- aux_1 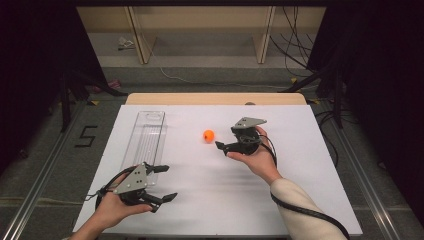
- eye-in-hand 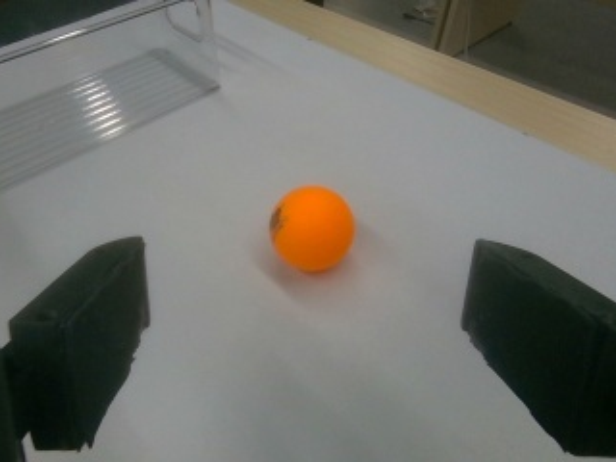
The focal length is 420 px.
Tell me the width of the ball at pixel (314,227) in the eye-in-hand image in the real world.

0.039 meters

